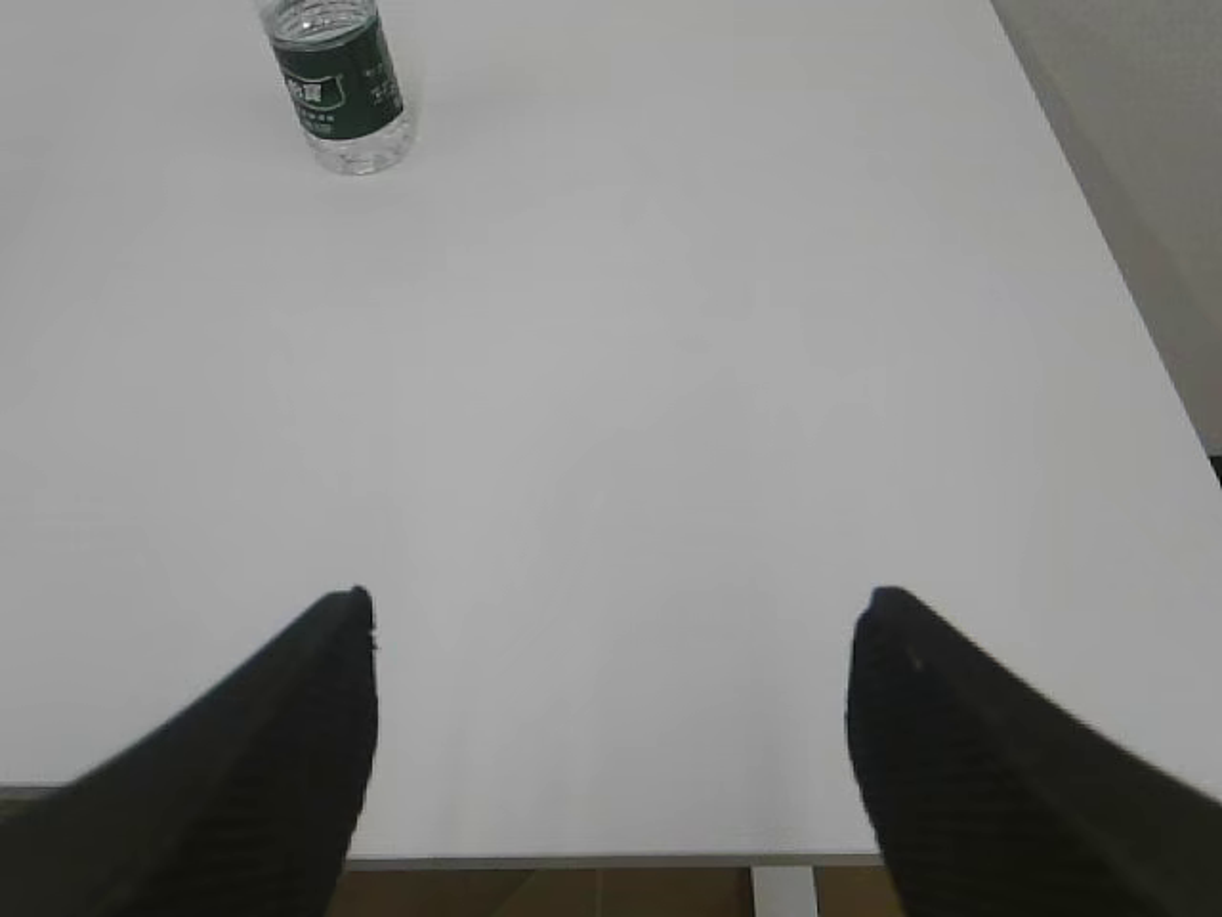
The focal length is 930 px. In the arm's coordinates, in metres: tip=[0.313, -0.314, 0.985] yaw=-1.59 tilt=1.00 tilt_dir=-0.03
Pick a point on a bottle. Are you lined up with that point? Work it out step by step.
Bottle: at (342, 86)
Spot straight below the gripper: (588, 870)
Gap right in the image ≈ -0.128 m
Gap up in the image ≈ 0.376 m
Image right, in the arm's axes = (cos(yaw), sin(yaw)) = (cos(-1.59), sin(-1.59)) = (-0.019, -1.000)
Image up, in the arm's axes = (-sin(yaw), cos(yaw)) = (1.000, -0.019)
Move = gap right · image right + gap up · image up = -0.128 · (-0.019, -1.000) + 0.376 · (1.000, -0.019) = (0.378, 0.121) m
Target = tip + move = (0.313, -0.314) + (0.378, 0.121) = (0.691, -0.193) m
Length of the move = √(0.378² + 0.121²) = 0.397 m
Lined up (within 0.02 m)? 0.397 ≥ 0.02, so no
